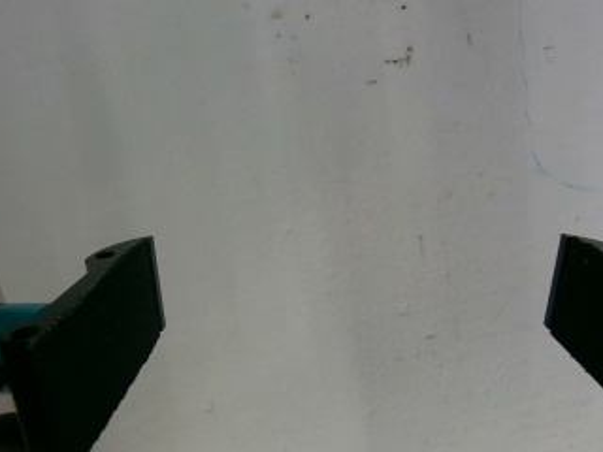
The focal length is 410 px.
Question: From the camera's point of view, is the point at column 449, row 142 more than 18 in away? True or false?
Answer: False.

Question: which one is more distant the point at column 394, row 356 or the point at column 596, row 300
Reply in plain English.
Answer: Ranking the point at column 394, row 356 and the point at column 596, row 300 by depth, the farther comes out as the point at column 394, row 356.

Question: What's the camera depth reading for the point at column 532, row 23, in inches? No need to be exact. Reply in plain English.
Answer: From where the picture was taken, the point at column 532, row 23 is about 8 in away.

Question: What distance separates the point at column 387, row 145 from the camera, in inches? No need to be exact. Reply in plain English.
Answer: In this image, the depth of the point at column 387, row 145 is roughly 8 in.

Question: Of the point at column 586, row 315 and the point at column 387, row 362, which sits deeper in the scene? Reply in plain English.
Answer: Depth comparison of the point at column 586, row 315 and the point at column 387, row 362: the farther is the point at column 387, row 362.

